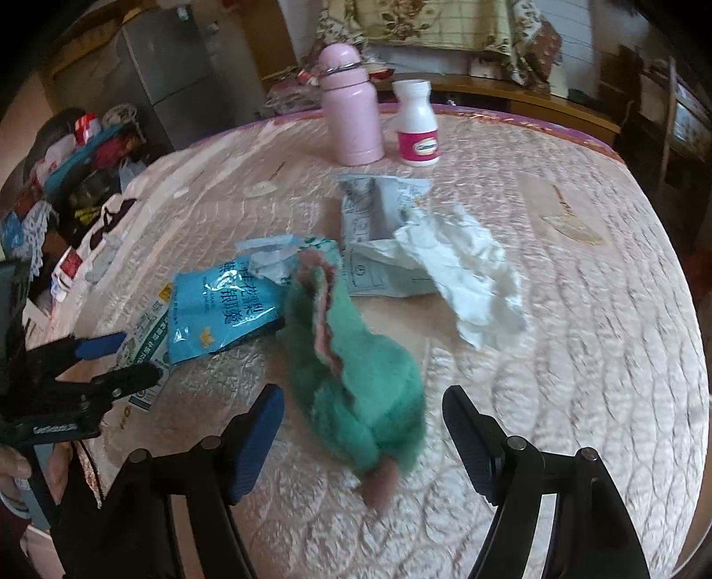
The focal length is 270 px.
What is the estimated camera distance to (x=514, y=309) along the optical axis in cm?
14.2

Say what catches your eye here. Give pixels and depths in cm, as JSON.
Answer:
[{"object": "flattened grey-white wrapper", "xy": [378, 222], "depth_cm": 18.7}, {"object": "pink bottle", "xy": [351, 106], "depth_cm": 24.6}, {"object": "white pill bottle", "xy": [416, 124], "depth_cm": 24.7}, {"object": "green plush toy", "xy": [351, 369], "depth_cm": 10.6}]

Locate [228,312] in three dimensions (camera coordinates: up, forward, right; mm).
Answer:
(0, 159, -83)

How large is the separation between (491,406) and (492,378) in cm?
1.7

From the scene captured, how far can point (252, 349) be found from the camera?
18.5cm

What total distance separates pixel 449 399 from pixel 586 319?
0.138 metres

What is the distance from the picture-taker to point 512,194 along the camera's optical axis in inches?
9.25

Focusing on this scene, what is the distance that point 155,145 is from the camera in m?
1.033

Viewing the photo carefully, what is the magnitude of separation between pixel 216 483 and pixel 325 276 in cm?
10.7

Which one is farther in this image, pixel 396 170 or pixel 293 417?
pixel 396 170

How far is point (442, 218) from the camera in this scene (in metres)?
0.178

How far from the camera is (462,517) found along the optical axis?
0.103 metres

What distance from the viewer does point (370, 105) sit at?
9.95 inches

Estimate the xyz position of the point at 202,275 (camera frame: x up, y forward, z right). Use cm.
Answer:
(2.6, 16.4, -10.8)

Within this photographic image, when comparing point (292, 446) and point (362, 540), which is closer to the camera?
point (362, 540)

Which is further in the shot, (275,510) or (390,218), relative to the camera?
(390,218)

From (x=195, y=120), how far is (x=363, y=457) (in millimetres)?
1964

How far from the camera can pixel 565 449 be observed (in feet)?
0.353
